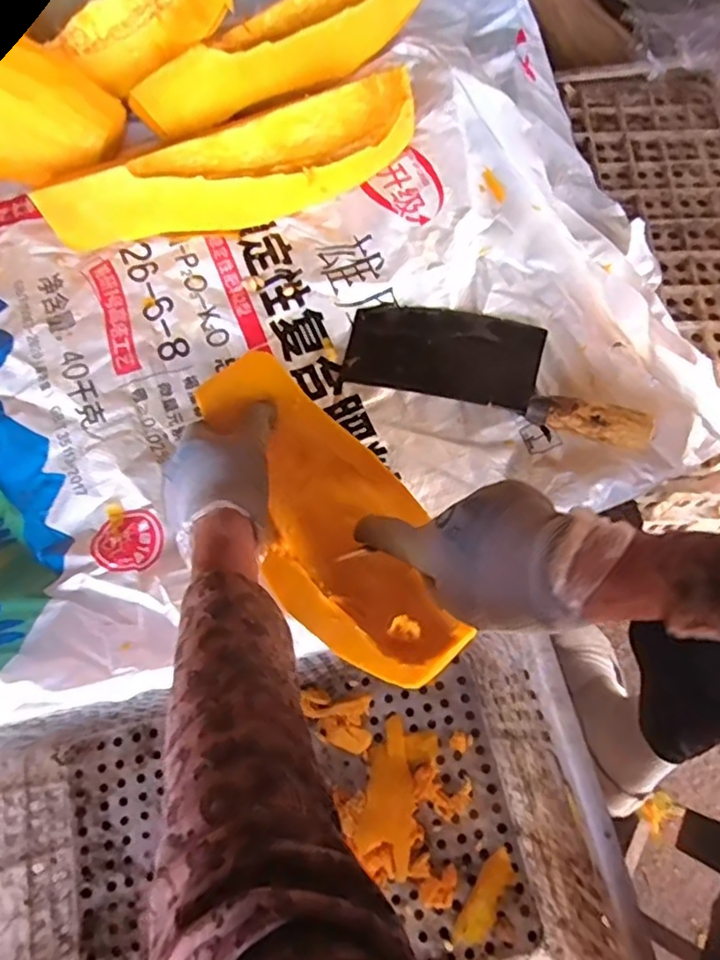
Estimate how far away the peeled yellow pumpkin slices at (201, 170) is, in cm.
61.0
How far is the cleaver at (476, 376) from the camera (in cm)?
55.6
